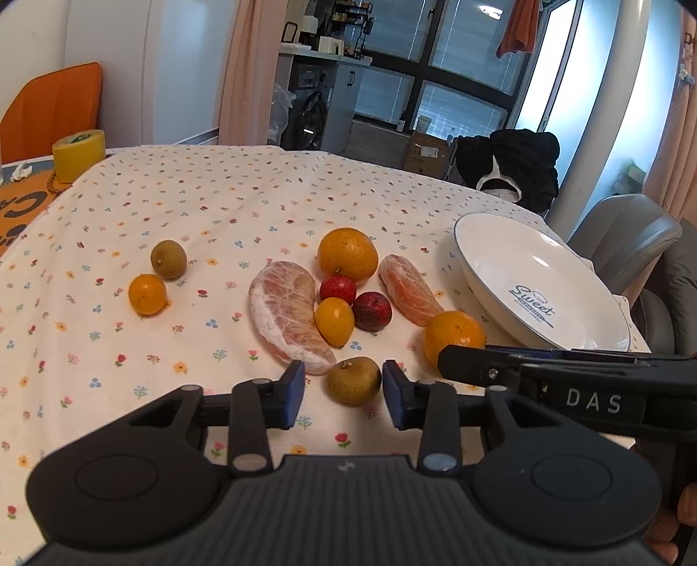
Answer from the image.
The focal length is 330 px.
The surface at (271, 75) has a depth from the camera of 99.8 cm.
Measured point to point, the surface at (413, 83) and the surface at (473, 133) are 65.8 cm apart.
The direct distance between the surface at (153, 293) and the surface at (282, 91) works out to 134.6 cm.
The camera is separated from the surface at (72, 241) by 18.8 cm.
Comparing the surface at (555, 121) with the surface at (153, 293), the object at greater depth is the surface at (555, 121).
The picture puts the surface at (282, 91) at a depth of 119.2 cm.
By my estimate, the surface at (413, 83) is 225.2 cm from the camera.
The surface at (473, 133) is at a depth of 237.2 cm.
